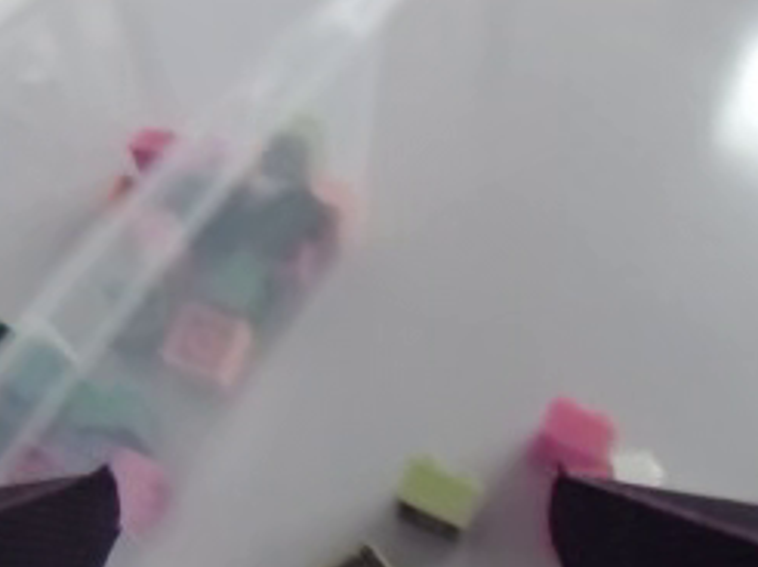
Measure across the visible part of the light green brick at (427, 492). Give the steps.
Physical size ≈ 3.1 cm
Opposite edges: (400, 479), (469, 513)
Size in pixels = √((469 − 400)² + (513 − 479)²) = 77 px
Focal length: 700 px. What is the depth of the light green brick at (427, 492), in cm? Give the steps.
Depth = focal length × physical size / size in pixels = 700 × 3.1 / 77 = 28.2 cm
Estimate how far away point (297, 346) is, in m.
0.351
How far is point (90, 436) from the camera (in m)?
0.211
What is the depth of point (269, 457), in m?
0.319
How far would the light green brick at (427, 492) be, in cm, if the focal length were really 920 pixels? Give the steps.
Depth = focal length × physical size / size in pixels = 920 × 3.1 / 77 = 37.0 cm
